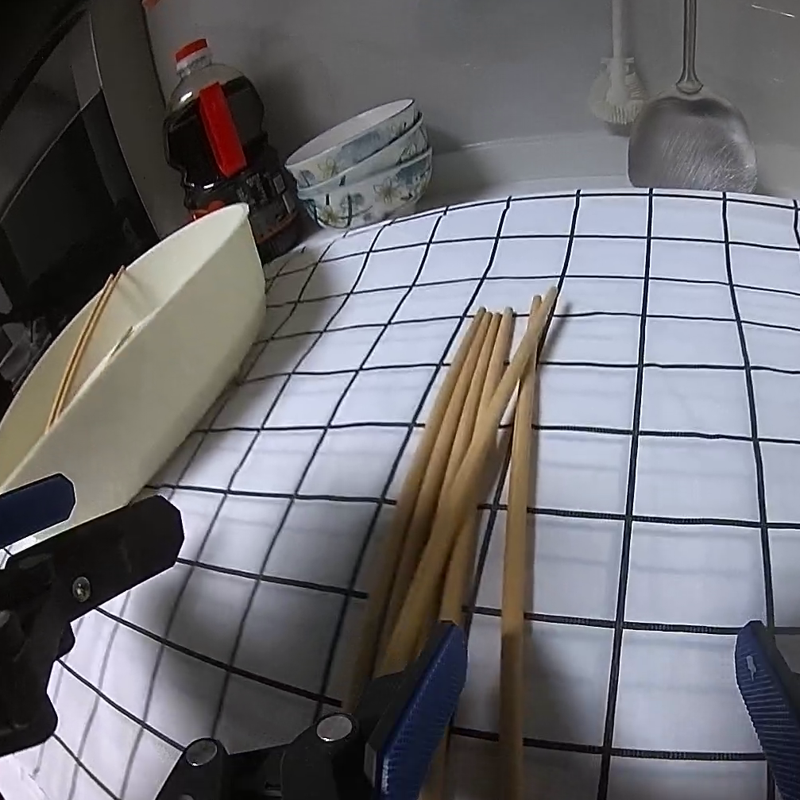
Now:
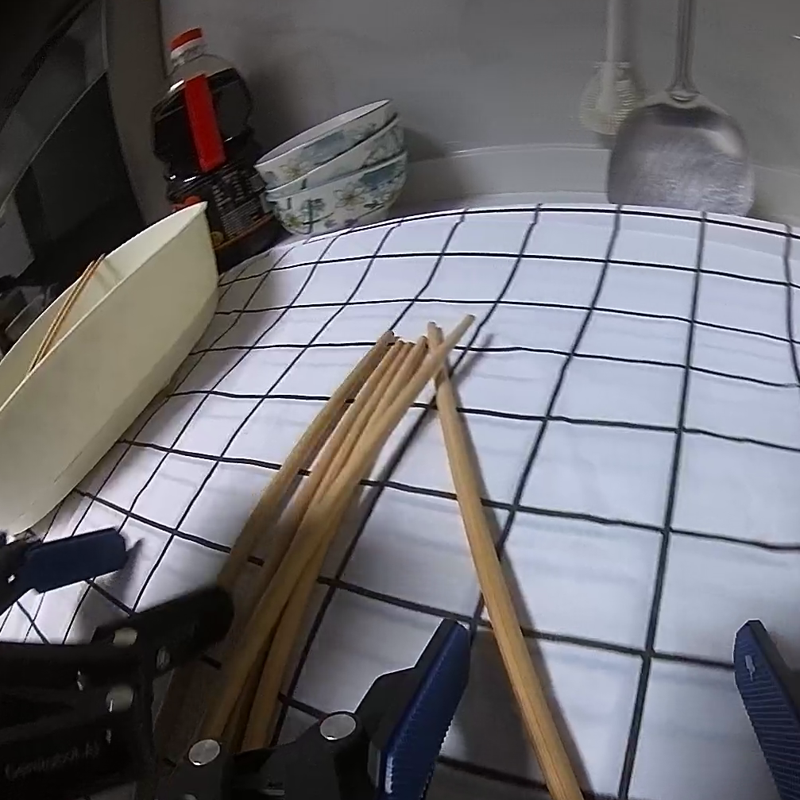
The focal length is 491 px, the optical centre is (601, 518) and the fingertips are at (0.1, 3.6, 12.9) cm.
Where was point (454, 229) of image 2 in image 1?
[503, 215]
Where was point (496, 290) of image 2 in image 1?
[558, 266]
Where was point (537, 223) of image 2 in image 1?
[580, 207]
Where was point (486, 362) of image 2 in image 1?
[571, 326]
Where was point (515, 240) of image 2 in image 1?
[563, 222]
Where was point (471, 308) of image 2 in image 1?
[542, 282]
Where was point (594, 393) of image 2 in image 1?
[671, 344]
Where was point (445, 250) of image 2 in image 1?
[499, 234]
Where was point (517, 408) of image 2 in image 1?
[613, 359]
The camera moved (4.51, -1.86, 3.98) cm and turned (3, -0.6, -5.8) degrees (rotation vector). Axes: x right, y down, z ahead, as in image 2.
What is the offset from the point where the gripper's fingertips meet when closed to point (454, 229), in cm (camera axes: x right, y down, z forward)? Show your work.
Match in image 1: (503, 215)
Lens distortion: too large to triangulate
Estimated depth: about 24.2 cm
Right of the camera: about -8.6 cm
Down from the camera: about -17.0 cm
From the fingertips = (right, down, depth) - fingertips = (-8.6, -17.0, 24.2) - (0.1, 3.6, 12.9) = (-8.7, -20.6, 11.3) cm
If I closed now, would that point be between the fingertips? no
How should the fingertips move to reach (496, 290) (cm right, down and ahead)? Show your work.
Match in image 1: (558, 266)
Lens distortion: too large to triangulate
Estimated depth: about 22.6 cm
Right of the camera: about -5.4 cm
Down from the camera: about -11.6 cm
From the fingertips = (right, down, depth) - fingertips = (-5.4, -11.6, 22.6) - (0.1, 3.6, 12.9) = (-5.5, -15.2, 9.7) cm
If I closed now, would that point be between the fingertips? no
